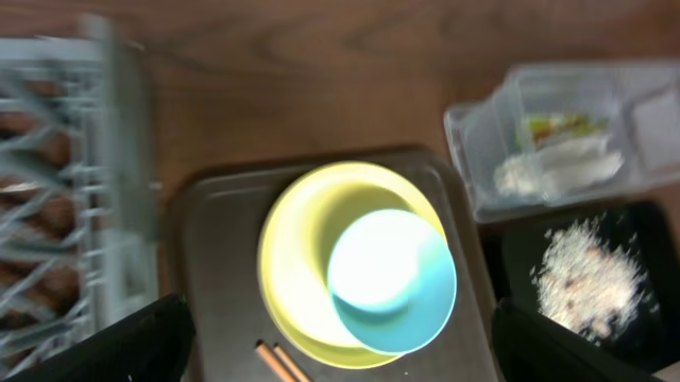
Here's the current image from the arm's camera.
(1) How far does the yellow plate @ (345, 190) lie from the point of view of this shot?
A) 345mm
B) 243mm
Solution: A) 345mm
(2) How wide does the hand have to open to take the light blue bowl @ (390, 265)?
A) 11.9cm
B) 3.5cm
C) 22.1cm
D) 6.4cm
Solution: A) 11.9cm
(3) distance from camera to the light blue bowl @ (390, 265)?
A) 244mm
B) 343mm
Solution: B) 343mm
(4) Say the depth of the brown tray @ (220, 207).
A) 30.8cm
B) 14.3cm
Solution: A) 30.8cm
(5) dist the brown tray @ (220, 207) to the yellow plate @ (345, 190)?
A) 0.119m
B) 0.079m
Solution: A) 0.119m
